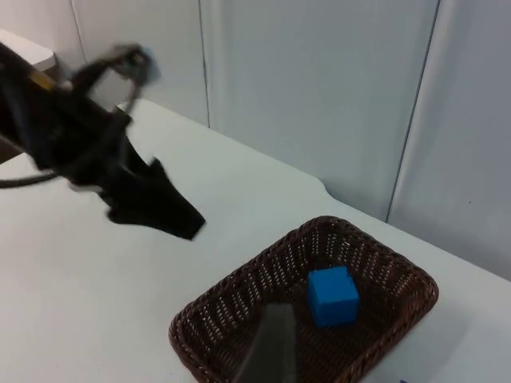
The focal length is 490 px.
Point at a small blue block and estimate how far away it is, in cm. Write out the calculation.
Pixel: (332, 293)
Edges: (328, 269), (338, 325)
Size in pixels = sqrt((338 - 328)^2 + (325 - 269)^2) = 57 px
Real size: about 7.1 cm
Depth = focal length * real size / size in pixels = 490 * 7.1 / 57 = 61.0 cm
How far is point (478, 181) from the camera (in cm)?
66.8
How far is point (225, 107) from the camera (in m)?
0.919
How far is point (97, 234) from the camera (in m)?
0.753
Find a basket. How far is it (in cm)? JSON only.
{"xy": [211, 333], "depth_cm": 59.1}
